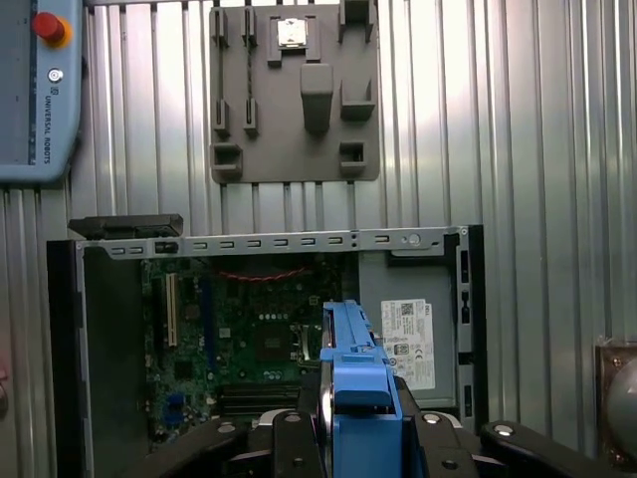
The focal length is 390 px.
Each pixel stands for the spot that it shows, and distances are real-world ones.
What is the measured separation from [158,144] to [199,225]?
115 mm

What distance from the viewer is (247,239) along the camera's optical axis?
1.051 ft

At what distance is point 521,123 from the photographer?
49.2 cm

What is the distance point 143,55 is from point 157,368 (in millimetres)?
393

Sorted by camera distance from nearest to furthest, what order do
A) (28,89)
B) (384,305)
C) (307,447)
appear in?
(307,447) < (384,305) < (28,89)

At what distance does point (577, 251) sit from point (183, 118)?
52.6 cm

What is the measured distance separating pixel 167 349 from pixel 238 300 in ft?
0.347

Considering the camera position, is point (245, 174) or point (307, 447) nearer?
point (307, 447)

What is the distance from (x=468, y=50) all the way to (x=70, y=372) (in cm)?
55.5

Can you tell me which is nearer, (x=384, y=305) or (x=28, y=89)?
(x=384, y=305)

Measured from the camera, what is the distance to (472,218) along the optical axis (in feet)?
1.618

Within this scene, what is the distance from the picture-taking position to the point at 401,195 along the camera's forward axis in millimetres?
494

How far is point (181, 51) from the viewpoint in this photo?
1.620 ft

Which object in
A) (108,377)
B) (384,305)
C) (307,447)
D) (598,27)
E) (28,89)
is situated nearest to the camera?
(307,447)

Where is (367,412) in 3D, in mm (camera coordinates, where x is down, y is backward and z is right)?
(51, -119, 15)

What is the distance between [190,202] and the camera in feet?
1.633

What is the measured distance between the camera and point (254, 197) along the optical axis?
0.499 meters

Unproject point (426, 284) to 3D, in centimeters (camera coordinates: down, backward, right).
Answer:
(3.4, -33.4, 9.2)

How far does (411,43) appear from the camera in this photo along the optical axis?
49.2cm

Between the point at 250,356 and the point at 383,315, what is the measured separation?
212mm

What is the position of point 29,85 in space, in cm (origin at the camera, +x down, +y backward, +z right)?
(-18.9, -46.2, -34.4)

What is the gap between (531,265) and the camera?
493 millimetres

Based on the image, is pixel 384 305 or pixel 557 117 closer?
pixel 384 305
